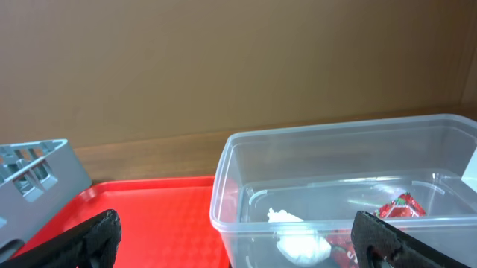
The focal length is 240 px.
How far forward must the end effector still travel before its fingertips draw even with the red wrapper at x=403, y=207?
0.159 m
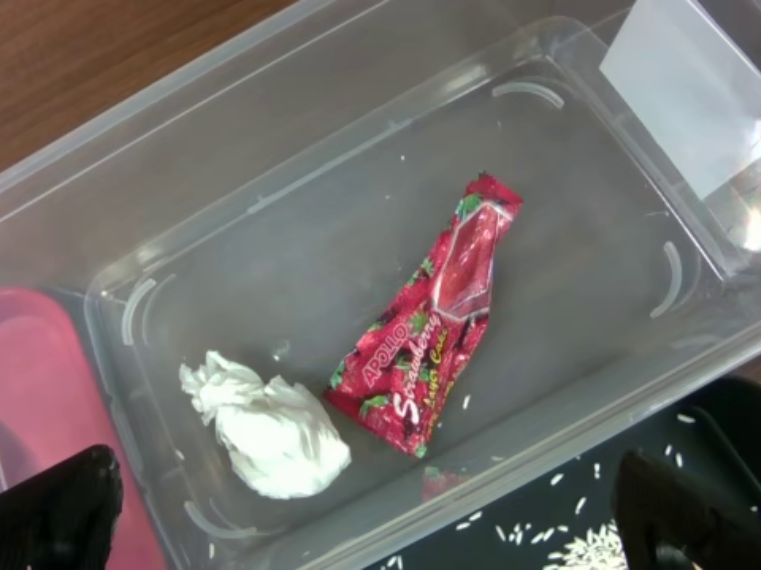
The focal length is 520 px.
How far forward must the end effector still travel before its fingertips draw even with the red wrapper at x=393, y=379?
0.130 m
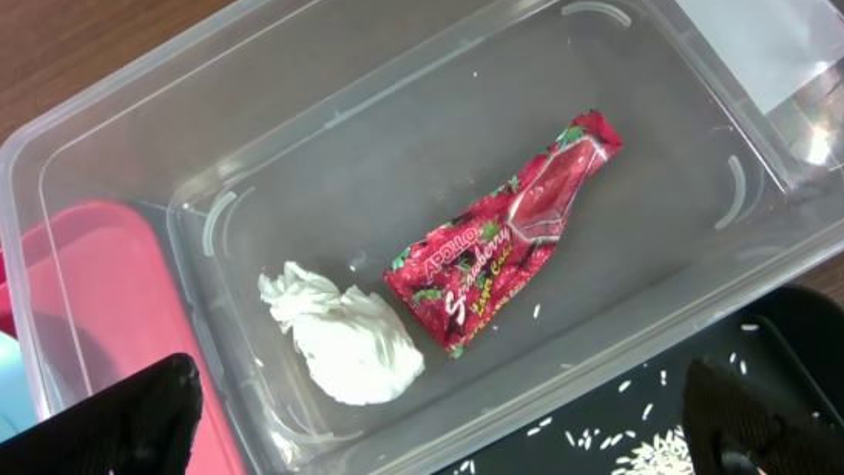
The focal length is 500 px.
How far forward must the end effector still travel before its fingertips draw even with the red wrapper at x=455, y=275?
0.137 m
